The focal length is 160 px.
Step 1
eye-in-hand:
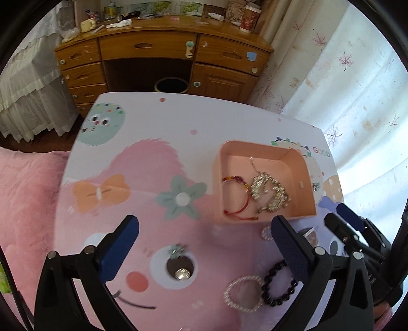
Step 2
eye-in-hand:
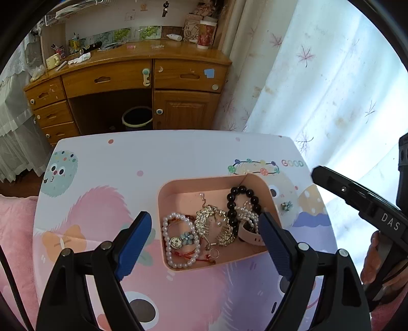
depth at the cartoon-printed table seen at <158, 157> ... 12 inches.
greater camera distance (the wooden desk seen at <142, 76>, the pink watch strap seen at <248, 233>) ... The wooden desk.
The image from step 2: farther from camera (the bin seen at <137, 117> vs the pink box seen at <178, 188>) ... The bin.
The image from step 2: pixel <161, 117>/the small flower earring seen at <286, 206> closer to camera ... The small flower earring seen at <286, 206>.
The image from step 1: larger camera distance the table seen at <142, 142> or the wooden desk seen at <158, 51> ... The wooden desk.
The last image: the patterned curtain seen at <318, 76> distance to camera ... 11 inches.
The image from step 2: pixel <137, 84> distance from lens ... 23 inches.
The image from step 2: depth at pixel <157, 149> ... 12 inches.
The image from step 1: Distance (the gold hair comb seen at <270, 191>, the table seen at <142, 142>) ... 10 inches.
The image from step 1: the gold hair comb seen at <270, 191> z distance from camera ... 10 inches.
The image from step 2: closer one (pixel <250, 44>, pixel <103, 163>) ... Pixel <103, 163>.
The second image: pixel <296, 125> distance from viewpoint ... 16 inches.
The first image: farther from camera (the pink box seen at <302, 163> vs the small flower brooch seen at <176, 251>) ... The pink box.
